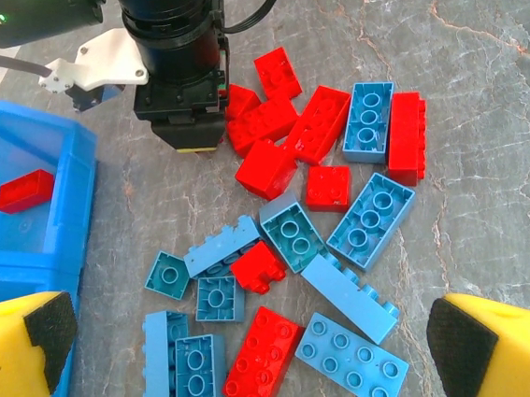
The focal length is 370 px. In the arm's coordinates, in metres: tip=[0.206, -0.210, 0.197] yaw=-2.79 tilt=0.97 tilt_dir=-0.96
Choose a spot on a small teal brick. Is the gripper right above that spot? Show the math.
Small teal brick: at (362, 368)
Spot straight below the gripper: (347, 339)
Offset right in the image ≈ 0.007 m
Offset up in the image ≈ -0.016 m
Image right, in the arm's axes = (cos(yaw), sin(yaw)) = (cos(-2.79), sin(-2.79)) = (-0.939, -0.344)
Image up, in the arm's axes = (-sin(yaw), cos(yaw)) = (0.344, -0.939)
Move = offset right × image right + offset up × image up = 0.007 × (-0.939, -0.344) + (-0.016) × (0.344, -0.939) = (-0.012, 0.013) m
Goal = tip + move = (0.206, -0.210) + (-0.012, 0.013) = (0.194, -0.197) m
Distance to move = √((-0.012)² + 0.013²) = 0.018 m
Lined up (within 0.02 m)? 0.018 < 0.02, so yes
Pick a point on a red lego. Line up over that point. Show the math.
Red lego: at (266, 352)
Spot straight below the gripper: (347, 339)
Offset right in the image ≈ -0.054 m
Offset up in the image ≈ -0.007 m
Image right, in the arm's axes = (cos(yaw), sin(yaw)) = (cos(-2.79), sin(-2.79)) = (-0.939, -0.344)
Image up, in the arm's axes = (-sin(yaw), cos(yaw)) = (0.344, -0.939)
Move = offset right × image right + offset up × image up = -0.054 × (-0.939, -0.344) + (-0.007) × (0.344, -0.939) = (0.048, 0.025) m
Goal = tip + move = (0.206, -0.210) + (0.048, 0.025) = (0.254, -0.185) m
Distance to move = √(0.048² + 0.025²) = 0.054 m
Lined up before the move (within 0.02 m)? 0.054 ≥ 0.02, so no
